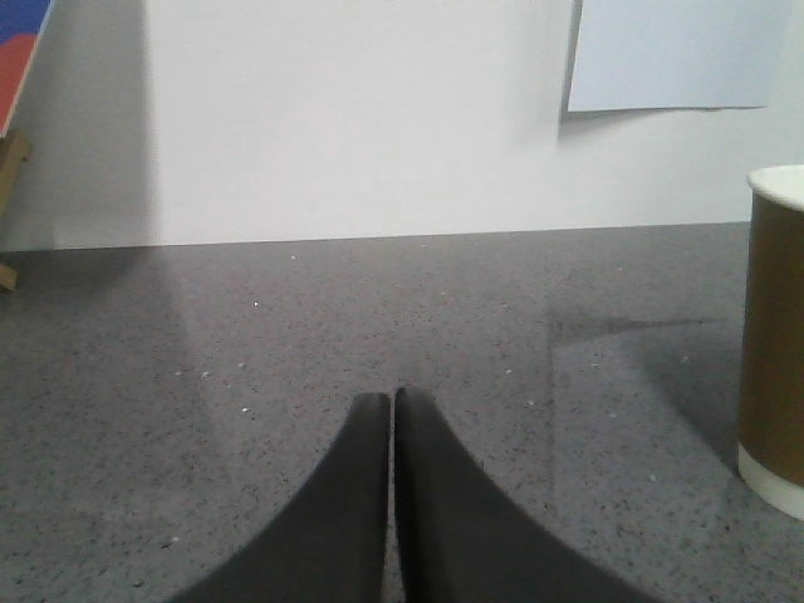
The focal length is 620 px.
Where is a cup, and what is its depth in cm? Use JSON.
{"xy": [773, 332], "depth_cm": 25.1}
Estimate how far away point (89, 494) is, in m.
0.29
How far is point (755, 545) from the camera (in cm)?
24.4
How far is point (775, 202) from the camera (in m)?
0.24
